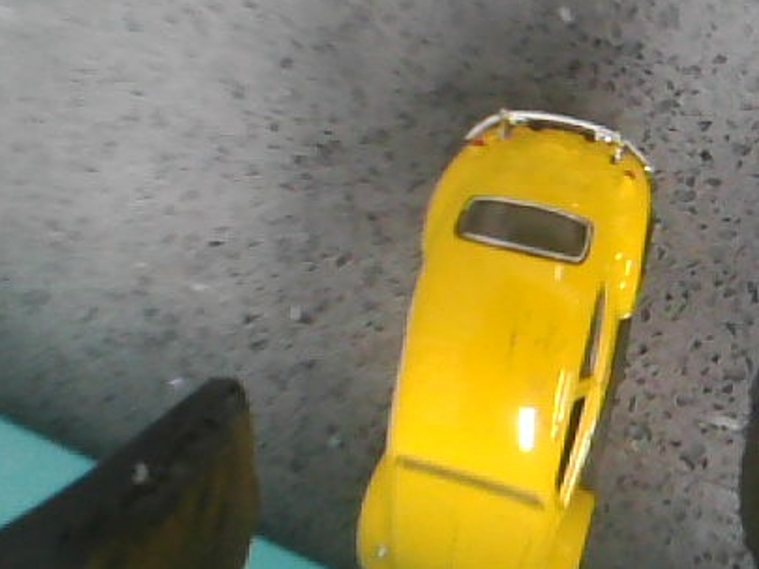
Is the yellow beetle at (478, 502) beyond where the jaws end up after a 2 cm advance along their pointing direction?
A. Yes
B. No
A
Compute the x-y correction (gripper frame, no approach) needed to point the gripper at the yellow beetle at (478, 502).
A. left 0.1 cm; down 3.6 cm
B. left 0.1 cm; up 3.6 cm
A
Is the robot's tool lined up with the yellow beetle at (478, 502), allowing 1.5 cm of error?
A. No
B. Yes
A
